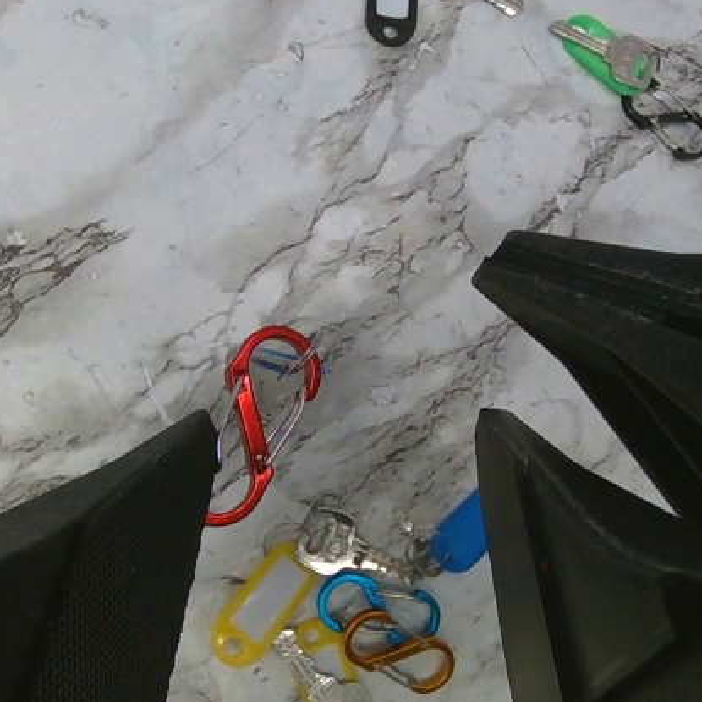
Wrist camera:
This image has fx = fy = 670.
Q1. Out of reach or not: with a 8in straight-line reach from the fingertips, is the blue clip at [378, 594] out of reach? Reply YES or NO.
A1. NO

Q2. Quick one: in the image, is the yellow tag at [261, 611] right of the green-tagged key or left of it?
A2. left

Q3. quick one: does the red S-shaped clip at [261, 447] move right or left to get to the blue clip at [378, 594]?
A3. right

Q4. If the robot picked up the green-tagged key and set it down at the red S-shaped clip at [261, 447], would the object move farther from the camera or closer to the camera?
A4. closer

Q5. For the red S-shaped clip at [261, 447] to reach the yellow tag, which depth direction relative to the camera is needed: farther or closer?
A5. farther

